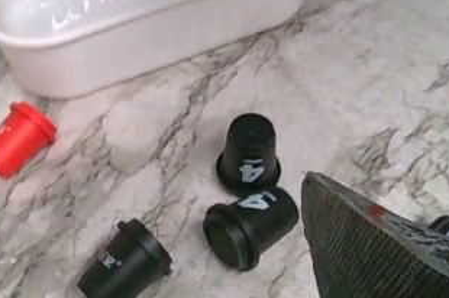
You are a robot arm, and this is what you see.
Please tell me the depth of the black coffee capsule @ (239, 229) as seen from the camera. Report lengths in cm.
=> ~27.4 centimeters.
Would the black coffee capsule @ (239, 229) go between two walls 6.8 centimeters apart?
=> Yes.
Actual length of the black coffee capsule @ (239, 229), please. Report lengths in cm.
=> ~4.8 centimeters.
